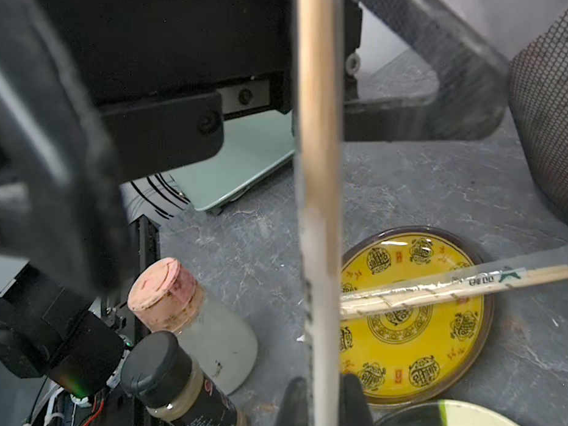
(1) how much farther is the surface at [249, 93] compared to the surface at [144, 54]
Round it.
Solution: 3 cm.
(2) how much farther is the surface at [519, 293] compared to the surface at [217, 71]
Round it.
Solution: 17 cm.
(3) how much farther is the surface at [260, 291] compared to the surface at [495, 347]
Round it.
Solution: 17 cm.
(4) Need depth of the surface at [480, 259] from the camera. Round it.
Solution: 31 cm.
